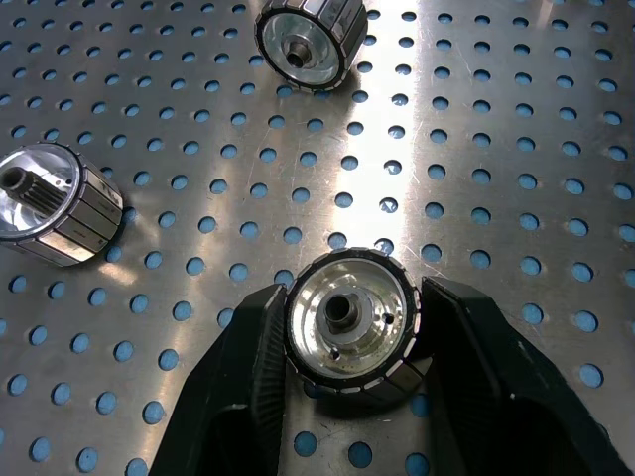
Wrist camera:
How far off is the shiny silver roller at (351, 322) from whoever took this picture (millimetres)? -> The depth is 92 millimetres.
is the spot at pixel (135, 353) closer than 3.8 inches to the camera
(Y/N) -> N
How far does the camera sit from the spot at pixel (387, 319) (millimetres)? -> Its depth is about 96 millimetres.
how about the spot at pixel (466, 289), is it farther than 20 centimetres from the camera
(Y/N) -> N
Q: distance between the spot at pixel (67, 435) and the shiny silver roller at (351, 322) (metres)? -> It's about 0.096 metres.
